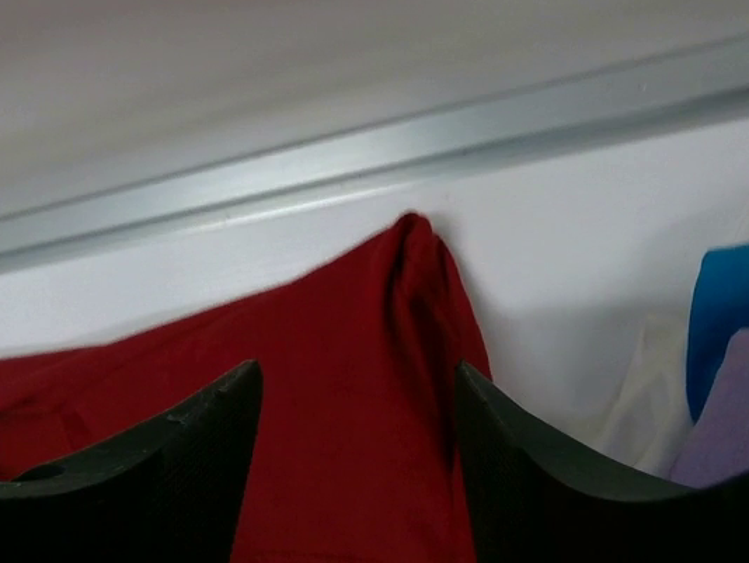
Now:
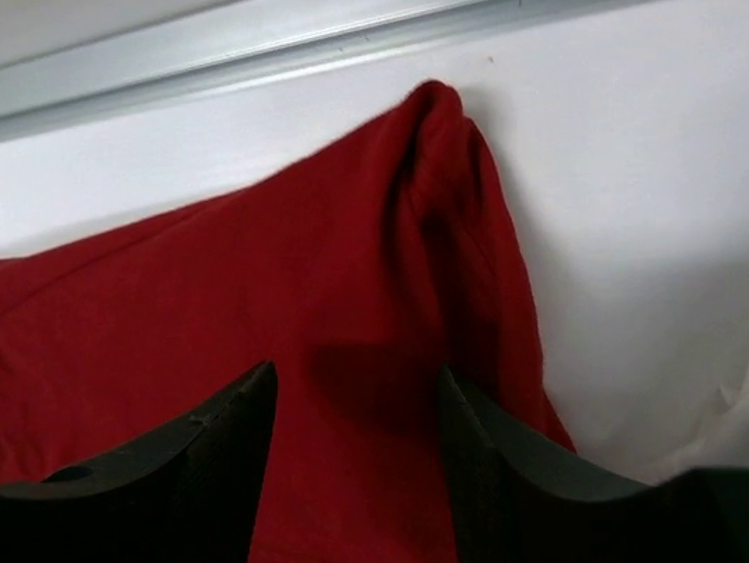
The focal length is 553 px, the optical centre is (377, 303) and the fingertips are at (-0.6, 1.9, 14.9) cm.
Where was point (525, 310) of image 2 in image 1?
[480, 358]
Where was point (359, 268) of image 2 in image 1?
[369, 338]
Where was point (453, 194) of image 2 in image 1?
[429, 283]
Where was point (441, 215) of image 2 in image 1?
[421, 298]
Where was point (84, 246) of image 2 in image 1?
[158, 332]
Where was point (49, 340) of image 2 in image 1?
[125, 406]
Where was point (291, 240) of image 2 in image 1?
[319, 321]
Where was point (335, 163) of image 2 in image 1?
[349, 266]
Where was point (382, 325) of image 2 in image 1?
[387, 377]
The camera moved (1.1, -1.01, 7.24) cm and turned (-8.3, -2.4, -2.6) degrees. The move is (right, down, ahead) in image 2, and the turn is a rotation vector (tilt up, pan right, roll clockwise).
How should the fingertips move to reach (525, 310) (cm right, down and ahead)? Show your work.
Same point in image 1: (480, 358)
Lens distortion: small
With the camera's turn undone = (480, 358) rotated by (8.3, 2.4, 2.6) degrees = (503, 283)
Disparity in y = 283 - 310 = -27 px
Pixels from centre = 283 - 303 = -20 px
Depth = (focal length · move down - pixels from centre · move ahead) / disparity = (553 · (-1.01) - (-20) · 7.24) / (-27) = (-558.53 - (-144.8)) / (-27) = -413.73 / (-27) = 15.3 cm
Right of the camera = (x - centre x) · depth / focal length = (525 - 377) · 15.3 / 553 = 4.1 cm
Down from the camera = (y - centre y) · depth / focal length = (310 - 303) · 15.3 / 553 = 0.2 cm
Offset = (right, down, depth) - fingertips = (4.1, 0.2, 15.3) - (-0.6, 1.9, 14.9) = (4.7, -1.7, 0.4) cm
Between the fingers? no
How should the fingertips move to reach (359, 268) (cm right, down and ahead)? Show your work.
Same point in image 1: (369, 338)
Lens distortion: small
With the camera's turn undone = (369, 338) rotated by (8.3, 2.4, 2.6) degrees = (392, 258)
Disparity in x = 392 - 359 = 33 px
Pixels from centre = 392 - 377 = 15 px
Depth = (focal length · move right - pixels from centre · move ahead) / disparity = (553 · 1.1 - 15 · 7.24) / 33 = (608.3 - 108.6) / 33 = 499.7 / 33 = 15.1 cm
Right of the camera = (x - centre x) · depth / focal length = (359 - 377) · 15.1 / 553 = -0.5 cm
Down from the camera = (y - centre y) · depth / focal length = (268 - 303) · 15.1 / 553 = -1.0 cm
Offset = (right, down, depth) - fingertips = (-0.5, -1.0, 15.1) - (-0.6, 1.9, 14.9) = (0.1, -2.9, 0.2) cm
Between the fingers? no
